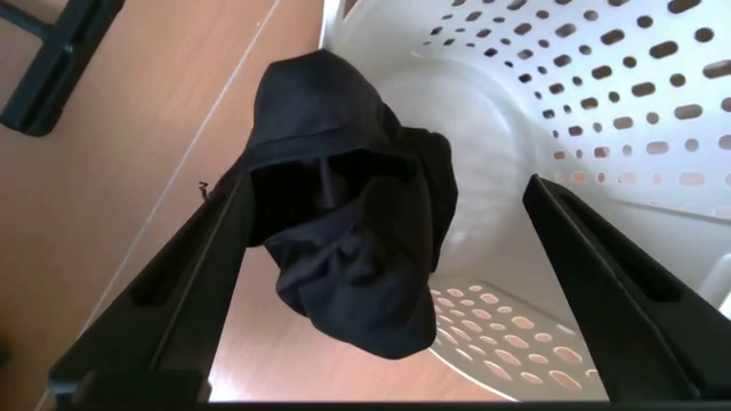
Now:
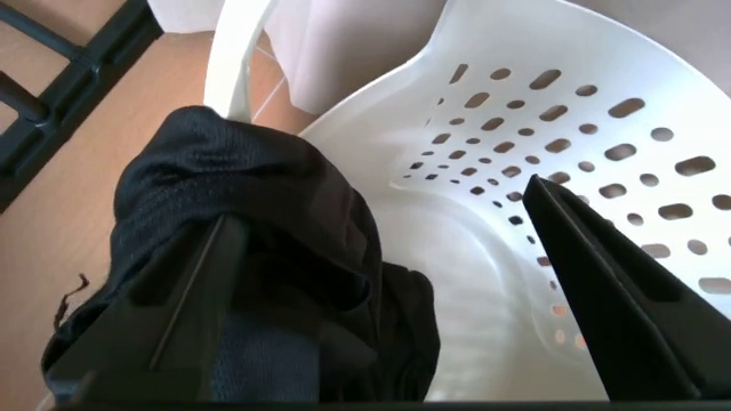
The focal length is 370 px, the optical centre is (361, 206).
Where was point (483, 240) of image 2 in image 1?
[501, 105]
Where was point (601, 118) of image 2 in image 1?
out of view
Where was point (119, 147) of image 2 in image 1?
[168, 16]
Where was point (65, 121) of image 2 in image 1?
out of view
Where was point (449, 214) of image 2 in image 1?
[471, 79]
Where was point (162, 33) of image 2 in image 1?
out of view
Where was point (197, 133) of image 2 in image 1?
moved
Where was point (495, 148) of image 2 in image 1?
[519, 5]
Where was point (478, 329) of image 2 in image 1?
[489, 183]
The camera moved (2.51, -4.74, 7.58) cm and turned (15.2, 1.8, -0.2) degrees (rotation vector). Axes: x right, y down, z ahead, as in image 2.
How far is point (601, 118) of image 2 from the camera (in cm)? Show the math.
Match in image 1: out of view, so can't triangulate
Depth ≈ 27.3 cm
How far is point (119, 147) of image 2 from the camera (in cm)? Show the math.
Match in image 1: (168, 16)
Lens distortion: small
With the camera's turn undone = (168, 16) rotated by (-15.2, -1.8, 0.2) degrees = (172, 125)
Disparity in x = 172 - 119 = 53 px
Pixels from centre = 172 - 361 = -189 px
Depth = (focal length * move right - pixels from centre * move ahead) / disparity = (370 * 2.51 - (-189) * 7.58) / 53 = (928.7 - (-1432.62)) / 53 = 2361.32 / 53 = 44.6 cm
